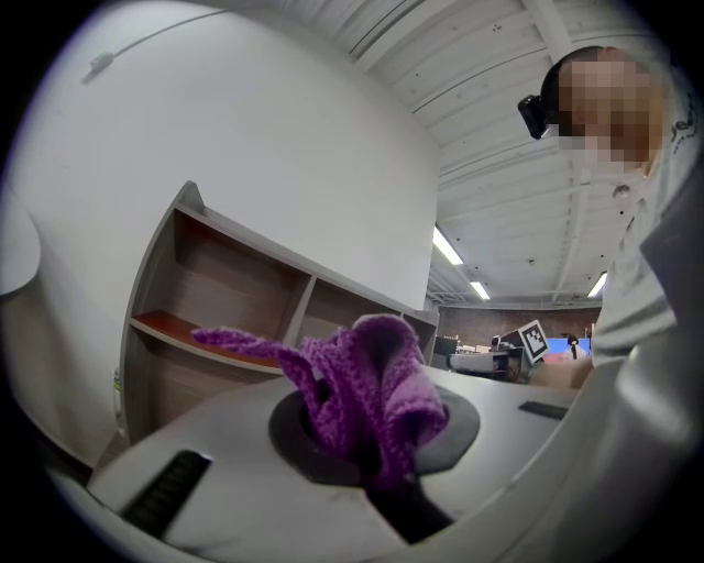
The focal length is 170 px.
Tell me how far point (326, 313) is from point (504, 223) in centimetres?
260.3

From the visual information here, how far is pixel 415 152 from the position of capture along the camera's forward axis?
95.2 centimetres

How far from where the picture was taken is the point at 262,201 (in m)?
0.412

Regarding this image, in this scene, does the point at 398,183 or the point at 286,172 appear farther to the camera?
the point at 398,183

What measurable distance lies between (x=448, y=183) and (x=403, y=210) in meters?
1.379

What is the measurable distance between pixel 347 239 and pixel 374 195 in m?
0.274

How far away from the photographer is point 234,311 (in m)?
0.353

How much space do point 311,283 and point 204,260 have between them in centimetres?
27.1

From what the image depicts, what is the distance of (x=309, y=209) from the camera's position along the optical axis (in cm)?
50.4

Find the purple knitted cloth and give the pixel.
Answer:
[369,378]

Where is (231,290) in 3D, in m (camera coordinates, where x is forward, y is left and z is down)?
(0.352, 0.305, 0.025)

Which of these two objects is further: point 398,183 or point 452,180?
point 452,180

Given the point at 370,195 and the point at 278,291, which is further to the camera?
the point at 370,195

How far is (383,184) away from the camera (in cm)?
72.5

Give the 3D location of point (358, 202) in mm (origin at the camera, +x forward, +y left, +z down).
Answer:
(628, -9, -312)

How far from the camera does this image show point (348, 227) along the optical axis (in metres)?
0.595

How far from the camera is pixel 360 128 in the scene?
2.138 feet

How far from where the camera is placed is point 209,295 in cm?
31.7
